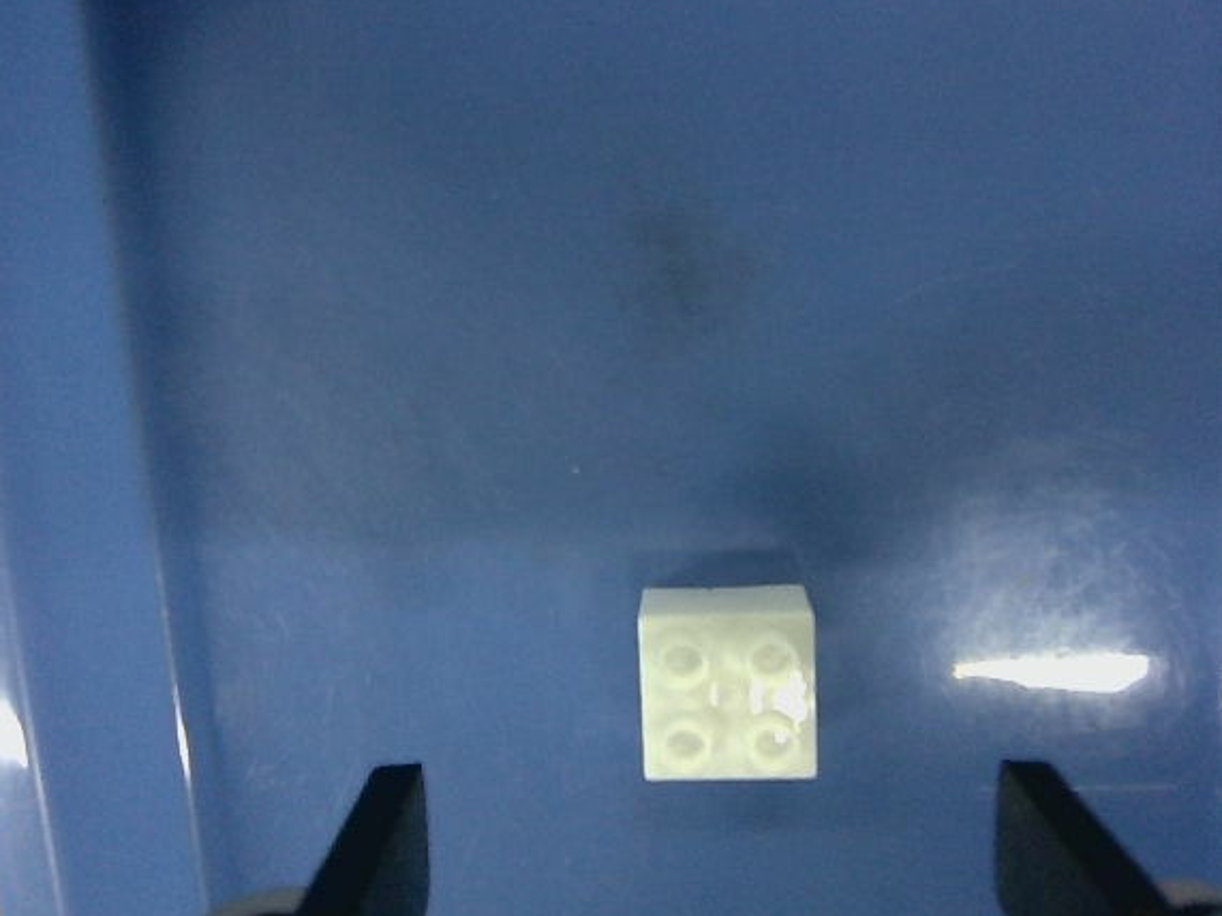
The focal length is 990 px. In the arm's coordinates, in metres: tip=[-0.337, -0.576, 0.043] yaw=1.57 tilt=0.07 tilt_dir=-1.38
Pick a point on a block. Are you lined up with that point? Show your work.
Block: pixel (726, 655)
Spot straight below the gripper: (715, 713)
Offset right in the picture ~ 0.002 m
Offset up in the picture ~ 0.012 m
Picture right, in the arm's axes = (cos(yaw), sin(yaw)) = (cos(1.57), sin(1.57)) = (0.001, 1.000)
Picture up, in the arm's axes = (-sin(yaw), cos(yaw)) = (-1.000, 0.001)
Move = offset right * picture right + offset up * picture up = 0.002 * (0.001, 1.000) + 0.012 * (-1.000, 0.001) = (-0.012, 0.002) m
Target = tip + move = (-0.337, -0.576) + (-0.012, 0.002) = (-0.349, -0.574) m
Length of the move = sqrt((-0.012)**2 + 0.002**2) = 0.012 m
Lined up (within 0.02 m)? 0.012 < 0.02, so yes
